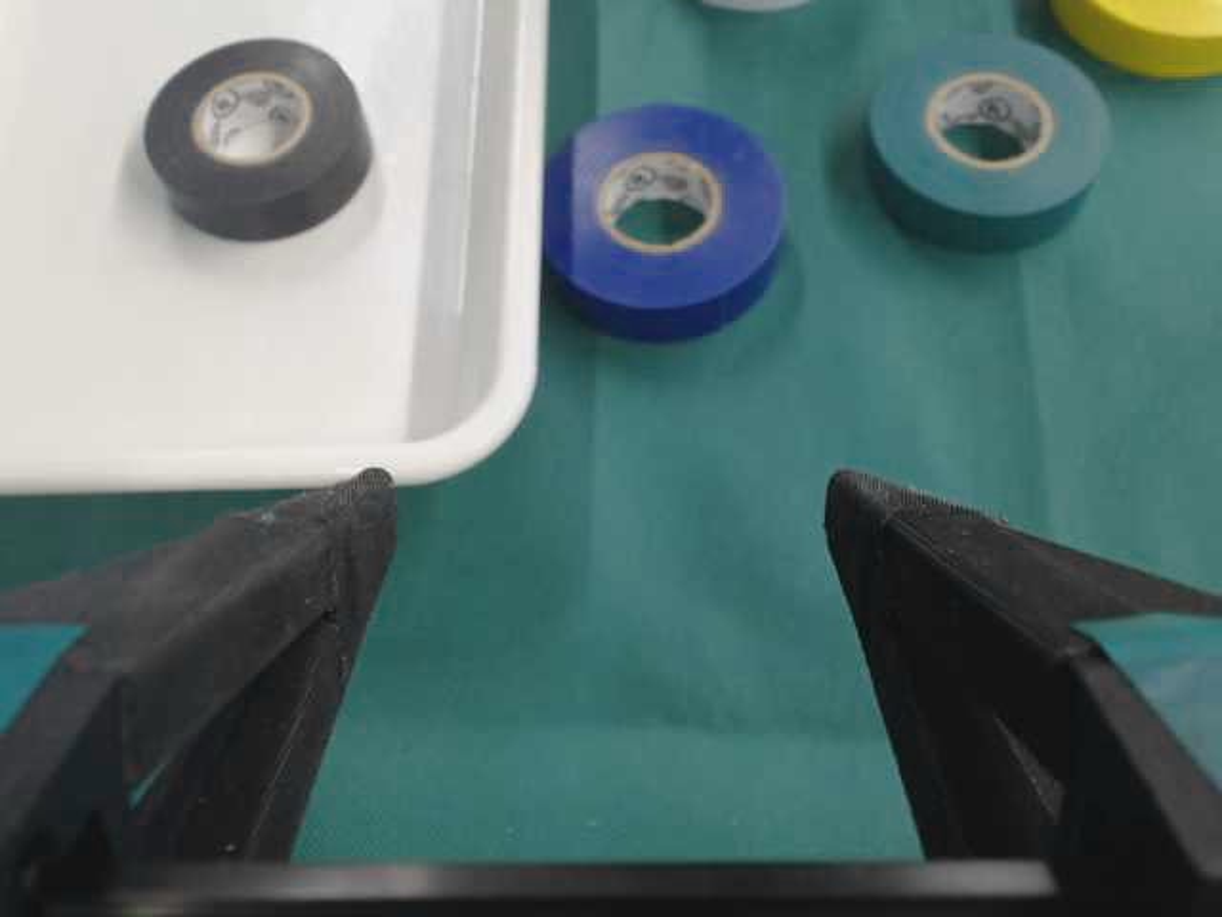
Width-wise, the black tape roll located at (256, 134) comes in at 6.4 cm.
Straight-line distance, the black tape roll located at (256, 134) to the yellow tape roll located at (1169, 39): 29.1 cm.
